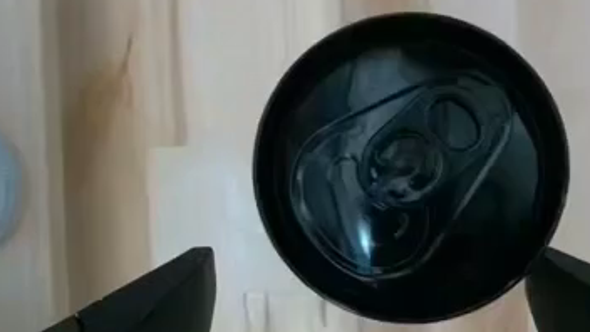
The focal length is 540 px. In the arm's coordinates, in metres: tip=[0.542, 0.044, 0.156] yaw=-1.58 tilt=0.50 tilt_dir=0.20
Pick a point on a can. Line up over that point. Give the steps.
Can: at (413, 168)
Spot straight below the gripper: (371, 272)
Offset right in the picture ≈ 0.008 m
Offset up in the picture ≈ 0.018 m
Picture right, in the arm's axes = (cos(yaw), sin(yaw)) = (cos(-1.58), sin(-1.58)) = (-0.009, -1.000)
Picture up, in the arm's axes = (-sin(yaw), cos(yaw)) = (1.000, -0.009)
Move = offset right · picture right + offset up · picture up = 0.008 · (-0.009, -1.000) + 0.018 · (1.000, -0.009) = (0.018, -0.008) m
Target = tip + move = (0.542, 0.044) + (0.018, -0.008) = (0.560, 0.036) m
Distance to move = √(0.018² + (-0.008)²) = 0.01970 m
Lined up before moving (within 0.02 m)? 0.01970 < 0.02, so yes
